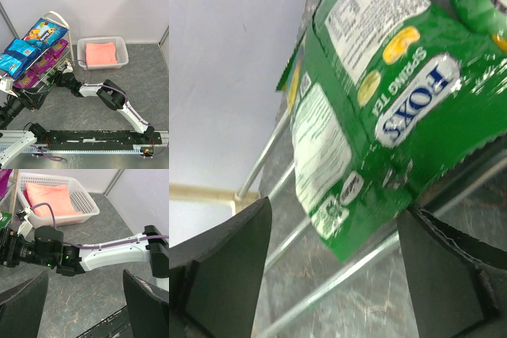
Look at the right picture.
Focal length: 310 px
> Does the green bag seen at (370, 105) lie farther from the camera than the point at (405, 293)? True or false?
False
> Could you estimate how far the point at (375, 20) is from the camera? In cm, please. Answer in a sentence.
By my estimate, the point at (375, 20) is 13.8cm from the camera.
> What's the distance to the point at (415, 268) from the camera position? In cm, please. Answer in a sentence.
The depth of the point at (415, 268) is 11.5cm.
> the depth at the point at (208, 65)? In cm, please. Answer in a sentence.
The point at (208, 65) lies at roughly 40.1cm from the camera.
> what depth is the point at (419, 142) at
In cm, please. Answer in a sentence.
The point at (419, 142) has a depth from the camera of 12.1cm.
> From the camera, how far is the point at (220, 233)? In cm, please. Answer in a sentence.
In camera coordinates, the point at (220, 233) has a depth of 9.7cm.
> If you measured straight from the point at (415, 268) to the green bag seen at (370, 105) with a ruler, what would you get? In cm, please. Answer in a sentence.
distance from the point at (415, 268) to the green bag seen at (370, 105) is roughly 7.1cm
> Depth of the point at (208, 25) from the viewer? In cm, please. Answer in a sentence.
From the lens, the point at (208, 25) is about 38.5cm away.
